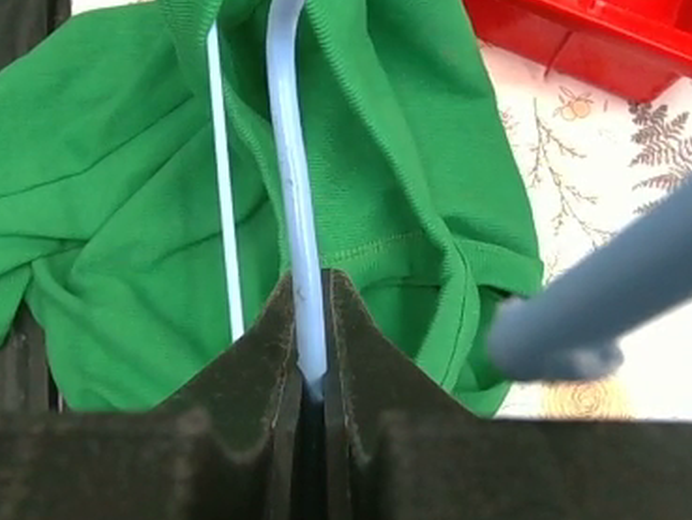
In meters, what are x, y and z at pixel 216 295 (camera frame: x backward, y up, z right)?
(-0.332, -0.016, -0.058)

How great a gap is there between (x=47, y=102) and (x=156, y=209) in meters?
0.089

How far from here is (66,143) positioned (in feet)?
1.196

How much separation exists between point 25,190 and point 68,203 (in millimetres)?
25

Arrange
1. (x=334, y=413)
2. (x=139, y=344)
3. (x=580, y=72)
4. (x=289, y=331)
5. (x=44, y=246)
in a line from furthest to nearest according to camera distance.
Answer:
(x=580, y=72) > (x=44, y=246) > (x=139, y=344) > (x=289, y=331) > (x=334, y=413)

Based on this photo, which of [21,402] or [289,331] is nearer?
[289,331]

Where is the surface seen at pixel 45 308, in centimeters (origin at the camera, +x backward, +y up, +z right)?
(-33.6, -2.2, -13.8)

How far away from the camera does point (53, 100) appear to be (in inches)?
14.25

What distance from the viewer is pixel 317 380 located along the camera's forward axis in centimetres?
9.3

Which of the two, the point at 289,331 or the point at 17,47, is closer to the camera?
the point at 289,331

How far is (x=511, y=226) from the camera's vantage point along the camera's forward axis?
0.347 metres

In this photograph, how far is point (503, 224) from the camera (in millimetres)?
345

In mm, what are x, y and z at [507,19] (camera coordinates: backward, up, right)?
(-365, 121, 81)

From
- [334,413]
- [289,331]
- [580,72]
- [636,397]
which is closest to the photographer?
[334,413]

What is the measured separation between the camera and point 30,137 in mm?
360

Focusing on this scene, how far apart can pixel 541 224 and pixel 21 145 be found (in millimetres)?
265

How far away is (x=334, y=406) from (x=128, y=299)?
0.262 meters

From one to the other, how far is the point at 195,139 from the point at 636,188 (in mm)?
228

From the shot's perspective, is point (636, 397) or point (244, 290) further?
point (636, 397)

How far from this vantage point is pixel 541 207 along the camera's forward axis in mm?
381

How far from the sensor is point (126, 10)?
36.4cm

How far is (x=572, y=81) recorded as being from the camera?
1.307ft
